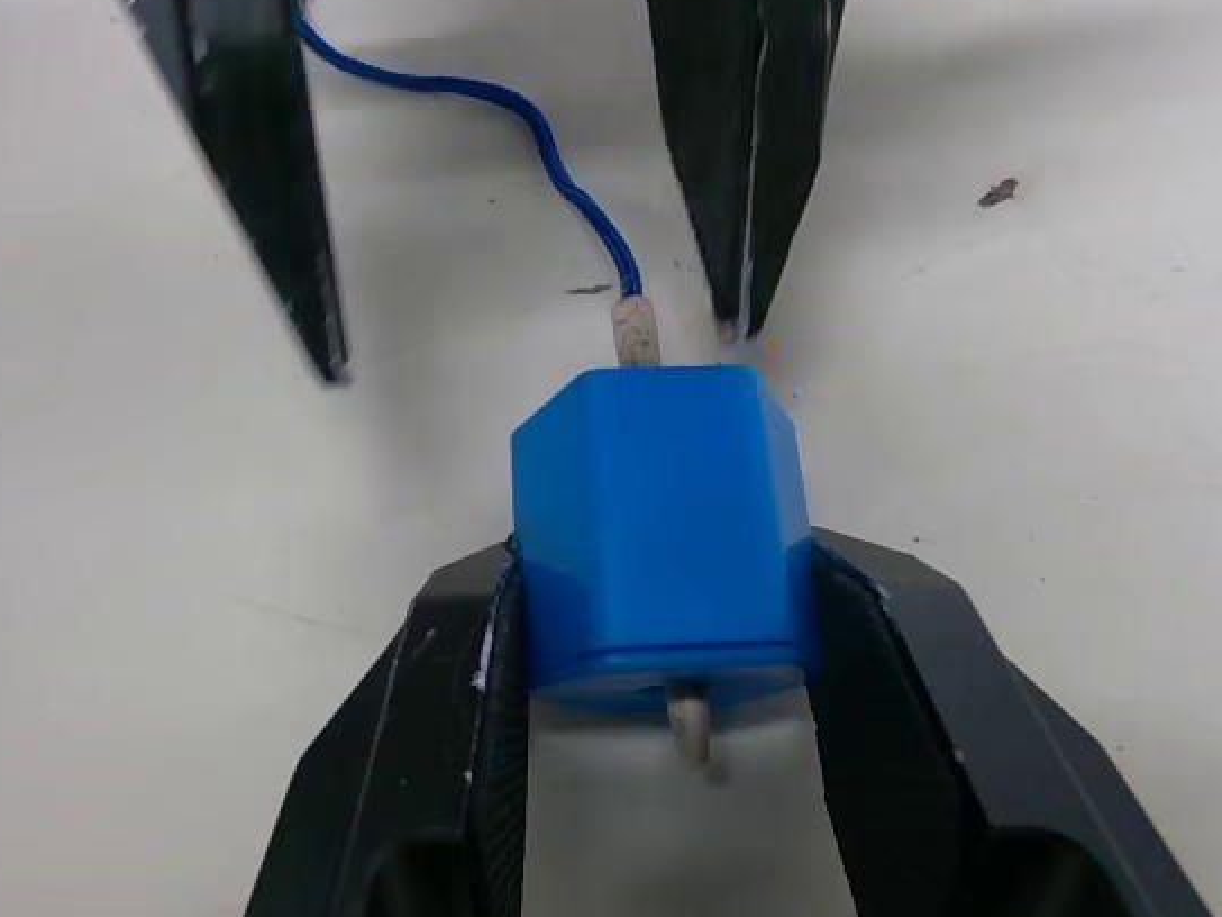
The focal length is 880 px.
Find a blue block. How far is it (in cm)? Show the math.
Location: (659, 504)
Endpoints: (653, 368), (674, 680)
Apparent size = sqrt((674 - 653)**2 + (680 - 368)**2) = 313 px
Real size ~ 3.1 cm
Depth = focal length * real size / apparent size = 880 * 3.1 / 313 = 8.7 cm
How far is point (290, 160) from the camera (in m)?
0.078
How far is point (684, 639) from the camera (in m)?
0.077
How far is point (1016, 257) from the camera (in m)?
0.125
